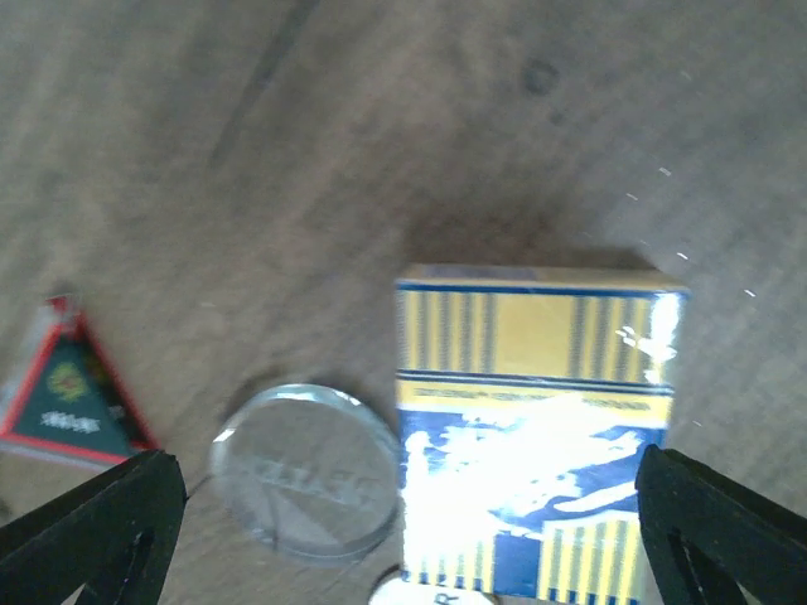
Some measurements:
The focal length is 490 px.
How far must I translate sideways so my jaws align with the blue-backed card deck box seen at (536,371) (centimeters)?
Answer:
Roughly 3.0cm right for the blue-backed card deck box seen at (536,371).
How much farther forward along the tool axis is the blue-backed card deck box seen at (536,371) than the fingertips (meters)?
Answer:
Still 0.028m.
